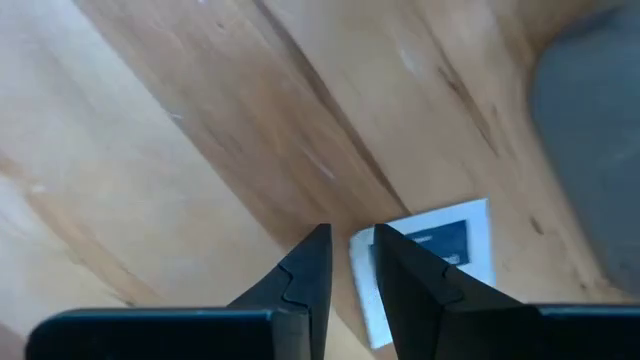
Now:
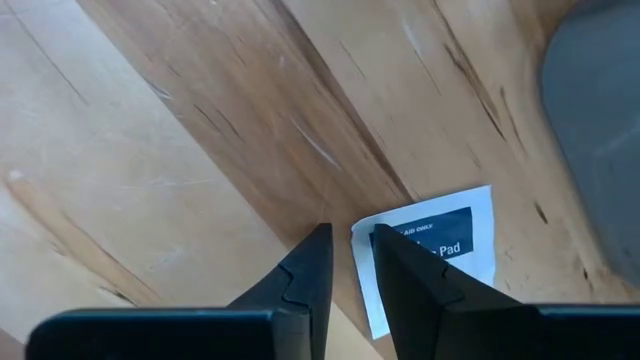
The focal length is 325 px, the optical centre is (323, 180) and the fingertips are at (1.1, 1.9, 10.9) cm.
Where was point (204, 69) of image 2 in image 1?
[212, 91]
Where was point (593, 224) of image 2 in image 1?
[589, 237]
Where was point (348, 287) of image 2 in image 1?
[347, 295]
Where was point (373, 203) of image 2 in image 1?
[370, 215]
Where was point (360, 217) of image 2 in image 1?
[358, 228]
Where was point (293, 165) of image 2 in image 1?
[294, 179]
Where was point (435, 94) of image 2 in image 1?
[429, 113]
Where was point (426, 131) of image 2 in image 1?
[422, 148]
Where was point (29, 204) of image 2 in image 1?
[48, 216]
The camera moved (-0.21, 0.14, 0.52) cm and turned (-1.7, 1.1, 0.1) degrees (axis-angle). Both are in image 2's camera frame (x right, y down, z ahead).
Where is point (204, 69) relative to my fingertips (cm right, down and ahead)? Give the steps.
Same point in image 1: (212, 91)
Lens distortion: small
With the camera's turn undone = (212, 91) rotated by (1.7, -1.1, -0.1) degrees = (204, 80)
Disparity in y = 80 − 69 = 11 px
Pixels from centre = 80 − 180 = -100 px
Depth = (focal length × move down − pixels from centre × move ahead) / disparity = (325 × 0.14 − (-100) × 0.52) / 11 = (45.5 − (-52)) / 11 = 97.5 / 11 = 8.9 cm
Right of the camera = (x − centre x) × depth / focal length = (204 − 323) × 8.9 / 325 = -3.3 cm
Down from the camera = (y − centre y) × depth / focal length = (69 − 180) × 8.9 / 325 = -3.0 cm
Offset = (right, down, depth) − fingertips = (-3.3, -3.0, 8.9) − (1.1, 1.9, 10.9) = (-4.4, -4.9, -2.0) cm
Between the fingers? no
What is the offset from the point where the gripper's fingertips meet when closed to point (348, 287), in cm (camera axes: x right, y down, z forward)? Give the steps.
Same point in image 1: (347, 295)
Lens distortion: small
With the camera's turn undone = (347, 295) rotated by (1.7, -1.1, -0.1) degrees = (341, 284)
Disparity in x = 341 − 348 = -7 px, too small to triangulate
Depth ≈ 11.7 cm
Right of the camera = (x − centre x) × depth / focal length = (348 − 323) × 11.7 / 325 = 0.9 cm
Down from the camera = (y − centre y) × depth / focal length = (287 − 180) × 11.7 / 325 = 3.9 cm
Offset = (right, down, depth) − fingertips = (0.9, 3.9, 11.7) − (1.1, 1.9, 10.9) = (-0.2, 2.0, 0.8) cm
Between the fingers? no
